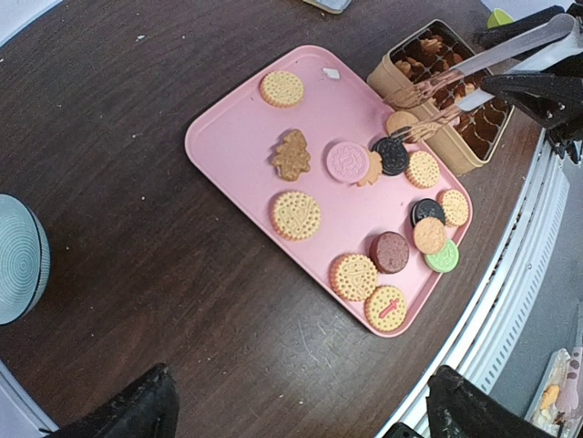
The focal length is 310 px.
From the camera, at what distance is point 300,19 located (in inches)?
14.00

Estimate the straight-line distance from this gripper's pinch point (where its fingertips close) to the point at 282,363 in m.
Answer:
0.199

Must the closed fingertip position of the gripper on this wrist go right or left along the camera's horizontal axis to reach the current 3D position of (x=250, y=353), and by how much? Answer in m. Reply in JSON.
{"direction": "left", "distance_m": 0.048}

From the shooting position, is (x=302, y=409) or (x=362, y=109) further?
(x=362, y=109)

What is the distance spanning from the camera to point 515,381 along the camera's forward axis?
1.149 feet

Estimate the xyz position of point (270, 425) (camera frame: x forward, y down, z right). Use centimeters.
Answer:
(26.1, 19.5, -2.9)

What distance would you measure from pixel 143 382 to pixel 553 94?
268mm

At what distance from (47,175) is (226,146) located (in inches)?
7.74

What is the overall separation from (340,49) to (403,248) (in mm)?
271

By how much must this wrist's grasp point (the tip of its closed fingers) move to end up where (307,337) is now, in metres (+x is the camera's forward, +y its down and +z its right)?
(0.194, 0.053, 0.006)

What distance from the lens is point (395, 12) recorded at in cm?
41.5

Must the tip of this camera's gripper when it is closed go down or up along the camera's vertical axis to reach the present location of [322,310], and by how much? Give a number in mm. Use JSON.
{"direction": "down", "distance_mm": 28}

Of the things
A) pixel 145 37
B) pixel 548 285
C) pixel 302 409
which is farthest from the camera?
pixel 548 285

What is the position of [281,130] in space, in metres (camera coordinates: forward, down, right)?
(0.313, -0.103, -0.020)

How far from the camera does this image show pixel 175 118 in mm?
288

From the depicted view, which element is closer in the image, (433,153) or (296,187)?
(296,187)

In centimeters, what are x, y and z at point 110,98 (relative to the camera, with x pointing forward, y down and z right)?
(27.2, -14.2, -20.7)

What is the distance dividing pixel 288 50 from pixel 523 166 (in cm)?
43.1

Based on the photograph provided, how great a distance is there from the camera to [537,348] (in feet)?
1.228

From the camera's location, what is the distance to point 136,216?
0.263 metres

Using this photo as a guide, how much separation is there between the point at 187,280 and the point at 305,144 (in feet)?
0.581

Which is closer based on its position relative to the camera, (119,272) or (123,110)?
(119,272)

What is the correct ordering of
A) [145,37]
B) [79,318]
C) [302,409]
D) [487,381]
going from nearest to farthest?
[79,318], [302,409], [145,37], [487,381]

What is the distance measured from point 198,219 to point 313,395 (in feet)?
0.680

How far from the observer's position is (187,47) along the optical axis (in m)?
0.305

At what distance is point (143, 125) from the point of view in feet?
0.912

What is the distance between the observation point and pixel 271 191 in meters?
0.299
